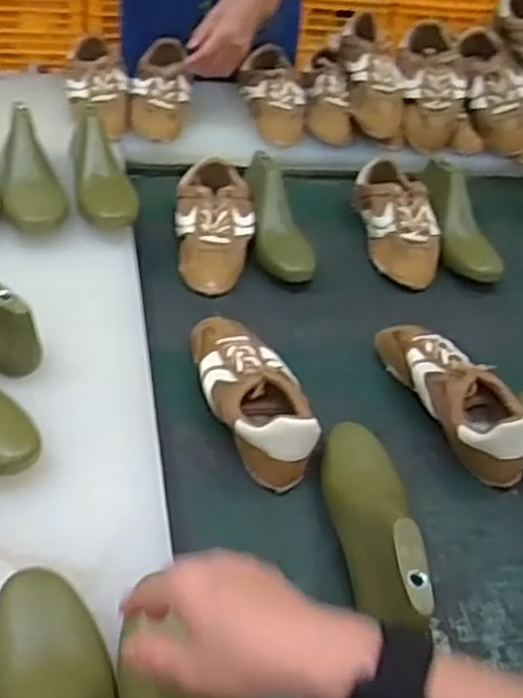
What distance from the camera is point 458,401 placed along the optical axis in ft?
2.555

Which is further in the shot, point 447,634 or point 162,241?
point 162,241

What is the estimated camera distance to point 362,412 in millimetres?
820

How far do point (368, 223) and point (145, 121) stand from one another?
36.5cm

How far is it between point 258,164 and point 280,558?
1.959 ft

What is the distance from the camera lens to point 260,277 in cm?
96.4

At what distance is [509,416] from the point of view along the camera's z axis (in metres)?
0.794

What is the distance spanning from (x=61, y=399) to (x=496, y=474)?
0.445 metres

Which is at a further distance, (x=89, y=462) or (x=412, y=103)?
(x=412, y=103)

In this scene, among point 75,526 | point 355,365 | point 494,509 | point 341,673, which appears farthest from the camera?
point 355,365

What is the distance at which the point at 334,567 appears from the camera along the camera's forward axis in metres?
0.662

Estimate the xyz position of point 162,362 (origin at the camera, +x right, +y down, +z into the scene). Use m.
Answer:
(-0.113, 0.016, 0.823)

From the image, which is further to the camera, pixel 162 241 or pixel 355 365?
pixel 162 241

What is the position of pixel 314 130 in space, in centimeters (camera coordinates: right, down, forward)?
(8.1, -34.6, 120.3)

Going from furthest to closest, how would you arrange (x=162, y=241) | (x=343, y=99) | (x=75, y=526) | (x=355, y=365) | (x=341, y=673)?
(x=343, y=99) → (x=162, y=241) → (x=355, y=365) → (x=75, y=526) → (x=341, y=673)

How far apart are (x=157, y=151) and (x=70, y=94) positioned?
17.5 centimetres

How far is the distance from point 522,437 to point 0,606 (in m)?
0.522

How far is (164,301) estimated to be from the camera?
0.910 metres

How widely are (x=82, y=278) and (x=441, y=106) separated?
67.5cm

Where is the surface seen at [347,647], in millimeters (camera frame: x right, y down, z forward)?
(37, 132, 326)

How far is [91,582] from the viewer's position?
552 mm

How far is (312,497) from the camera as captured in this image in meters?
0.708

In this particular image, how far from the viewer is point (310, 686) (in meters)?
0.326
